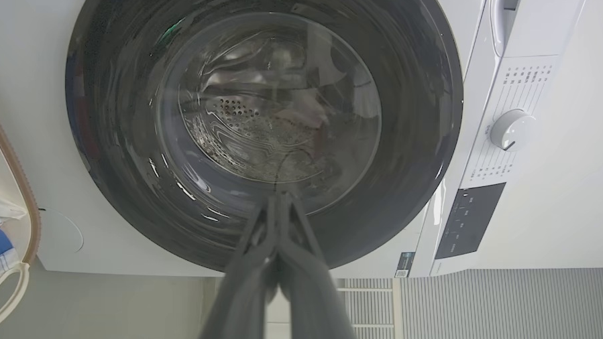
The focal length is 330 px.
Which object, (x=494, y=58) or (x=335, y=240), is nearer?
(x=494, y=58)

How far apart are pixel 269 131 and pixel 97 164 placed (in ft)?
0.795

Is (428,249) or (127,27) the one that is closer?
(127,27)

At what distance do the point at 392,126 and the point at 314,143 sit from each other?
119mm

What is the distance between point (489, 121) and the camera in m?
0.459

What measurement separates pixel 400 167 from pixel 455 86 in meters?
0.121

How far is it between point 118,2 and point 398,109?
13.38 inches

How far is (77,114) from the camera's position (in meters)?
0.397

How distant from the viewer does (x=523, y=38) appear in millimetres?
403

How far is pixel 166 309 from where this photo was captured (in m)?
1.219

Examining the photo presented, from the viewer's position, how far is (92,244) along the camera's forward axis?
56.8cm

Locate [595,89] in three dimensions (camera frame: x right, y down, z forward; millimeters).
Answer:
(407, -112, 454)

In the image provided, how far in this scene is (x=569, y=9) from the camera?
0.395 meters

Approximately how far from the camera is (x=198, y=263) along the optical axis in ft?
1.728

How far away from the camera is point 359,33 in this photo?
1.242 feet

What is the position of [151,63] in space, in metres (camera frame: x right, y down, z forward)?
(-0.180, -0.128, 0.390)

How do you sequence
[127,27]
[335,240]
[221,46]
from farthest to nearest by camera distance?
[335,240]
[221,46]
[127,27]

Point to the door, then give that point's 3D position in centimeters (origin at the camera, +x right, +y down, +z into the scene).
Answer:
(119, 169), at (-24.8, 0.0, 43.6)
